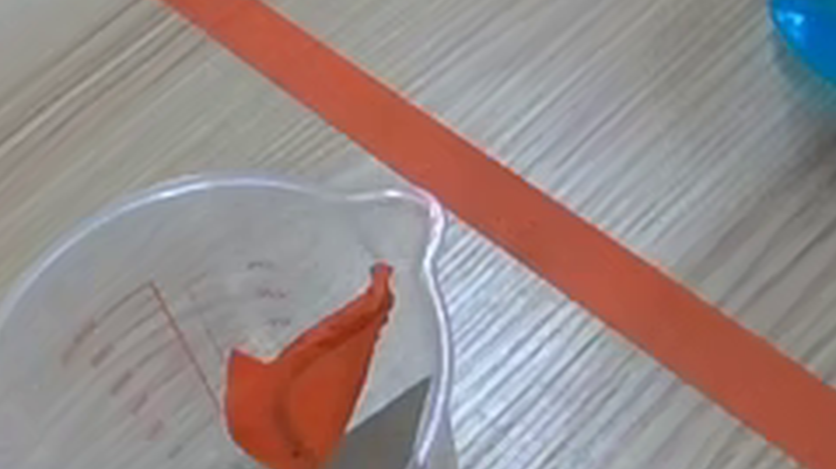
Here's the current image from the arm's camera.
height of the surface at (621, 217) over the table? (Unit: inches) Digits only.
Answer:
0.0
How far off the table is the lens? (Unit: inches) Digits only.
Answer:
11.5
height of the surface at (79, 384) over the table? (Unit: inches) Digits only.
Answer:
2.1
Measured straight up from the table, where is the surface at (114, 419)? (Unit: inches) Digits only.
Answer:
1.4
